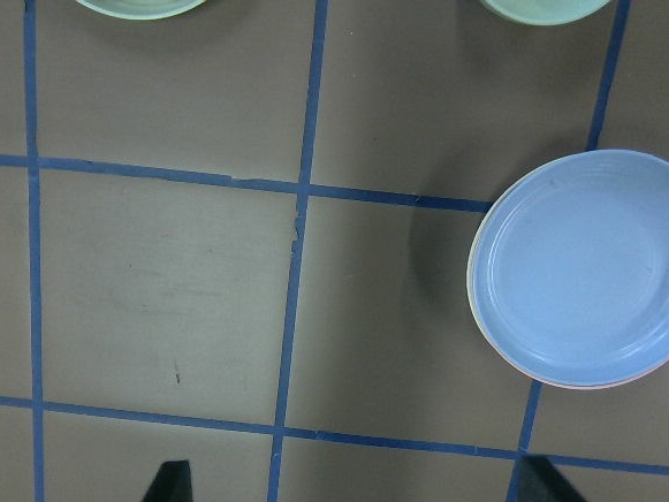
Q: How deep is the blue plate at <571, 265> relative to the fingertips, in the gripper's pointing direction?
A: about 32.1cm
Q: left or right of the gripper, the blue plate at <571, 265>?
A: right
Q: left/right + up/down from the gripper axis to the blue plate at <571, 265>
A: right by 22.2cm; up by 3.5cm
